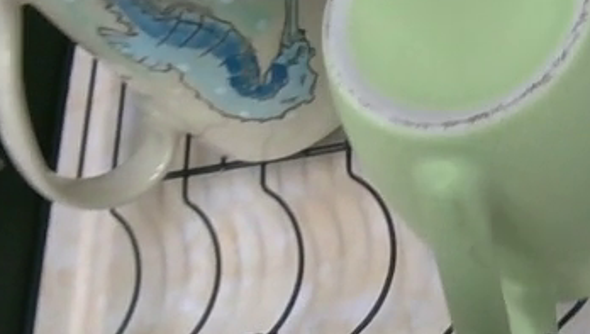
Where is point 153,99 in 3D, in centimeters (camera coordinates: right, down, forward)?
(-4.5, -2.1, 25.5)

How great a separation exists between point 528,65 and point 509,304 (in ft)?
0.197

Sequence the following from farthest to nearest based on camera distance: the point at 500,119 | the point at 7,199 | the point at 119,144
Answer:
the point at 119,144 > the point at 7,199 > the point at 500,119

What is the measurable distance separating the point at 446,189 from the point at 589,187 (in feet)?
0.108

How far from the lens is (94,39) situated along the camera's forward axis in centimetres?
22.5

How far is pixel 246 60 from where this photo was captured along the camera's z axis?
234 millimetres

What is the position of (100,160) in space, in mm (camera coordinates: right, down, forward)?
(-88, -2, 362)

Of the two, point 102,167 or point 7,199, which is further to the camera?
point 102,167

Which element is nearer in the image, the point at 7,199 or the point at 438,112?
the point at 438,112

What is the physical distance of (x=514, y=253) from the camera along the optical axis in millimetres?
159

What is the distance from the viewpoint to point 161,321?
31.2 centimetres

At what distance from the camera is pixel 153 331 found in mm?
312

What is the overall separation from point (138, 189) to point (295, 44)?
8.5cm

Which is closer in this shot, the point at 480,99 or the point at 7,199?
the point at 480,99

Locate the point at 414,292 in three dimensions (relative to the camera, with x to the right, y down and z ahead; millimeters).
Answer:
(44, 46, 262)

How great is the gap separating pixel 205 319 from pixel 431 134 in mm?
184

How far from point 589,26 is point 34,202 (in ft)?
0.826

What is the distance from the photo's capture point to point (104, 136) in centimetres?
36.6

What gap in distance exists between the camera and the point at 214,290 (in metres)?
0.304

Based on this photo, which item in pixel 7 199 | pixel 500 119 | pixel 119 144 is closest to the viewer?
pixel 500 119

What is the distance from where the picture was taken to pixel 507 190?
5.75 inches

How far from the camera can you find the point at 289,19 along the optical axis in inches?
9.13

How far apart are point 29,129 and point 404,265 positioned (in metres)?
0.131
